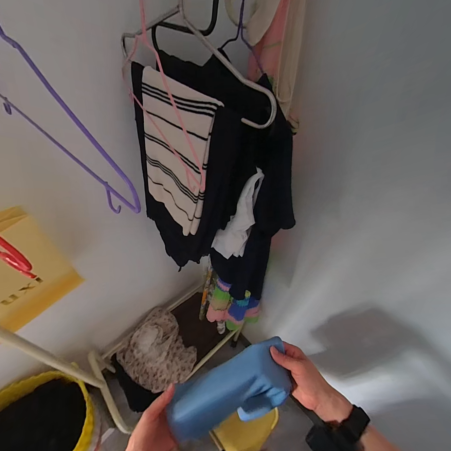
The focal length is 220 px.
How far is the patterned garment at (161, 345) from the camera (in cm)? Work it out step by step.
Edge pixels: (126, 373), (177, 322)
Real size ~ 35.0 cm
Size in pixels = sqrt((177 - 126)**2 + (373 - 322)**2) = 72 px
Depth = focal length * real size / size in pixels = 220 * 35.0 / 72 = 106.9 cm
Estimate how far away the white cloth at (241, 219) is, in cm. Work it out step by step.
Edge pixels: (258, 167), (225, 258)
Real size ~ 22.4 cm
Size in pixels = sqrt((258 - 225)**2 + (258 - 167)**2) = 97 px
Depth = focal length * real size / size in pixels = 220 * 22.4 / 97 = 50.8 cm
